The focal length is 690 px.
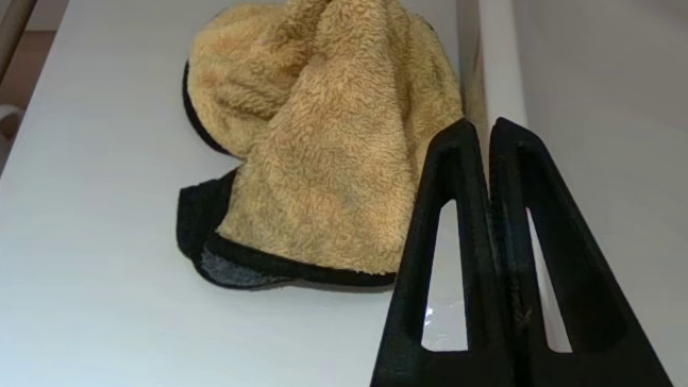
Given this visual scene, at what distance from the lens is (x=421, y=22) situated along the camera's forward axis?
1.116 feet

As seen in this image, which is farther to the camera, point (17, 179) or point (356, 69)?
point (17, 179)

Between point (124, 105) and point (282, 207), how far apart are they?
0.422 ft

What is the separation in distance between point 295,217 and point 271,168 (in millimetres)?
23

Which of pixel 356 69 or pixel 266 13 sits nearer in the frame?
pixel 356 69

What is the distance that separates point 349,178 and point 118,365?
0.389 feet

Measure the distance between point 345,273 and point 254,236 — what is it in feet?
0.138

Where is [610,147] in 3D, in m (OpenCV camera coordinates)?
(0.149, -0.026, 0.374)

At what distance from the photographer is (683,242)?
345mm

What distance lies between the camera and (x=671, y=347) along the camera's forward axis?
0.311m

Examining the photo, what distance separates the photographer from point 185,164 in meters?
0.346

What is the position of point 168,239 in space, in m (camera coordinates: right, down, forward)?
(-0.077, 0.021, 0.322)

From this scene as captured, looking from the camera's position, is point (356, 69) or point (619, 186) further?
point (619, 186)

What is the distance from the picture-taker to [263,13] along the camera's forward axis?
0.349 meters

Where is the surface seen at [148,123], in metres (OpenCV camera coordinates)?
(-0.097, -0.035, 0.362)

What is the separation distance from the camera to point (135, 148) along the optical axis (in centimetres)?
35.3

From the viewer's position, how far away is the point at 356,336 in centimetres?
28.8

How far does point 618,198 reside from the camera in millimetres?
356

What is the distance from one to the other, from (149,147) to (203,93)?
0.139 ft

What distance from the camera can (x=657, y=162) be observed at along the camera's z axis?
0.375m

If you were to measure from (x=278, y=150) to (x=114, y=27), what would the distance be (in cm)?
17.1
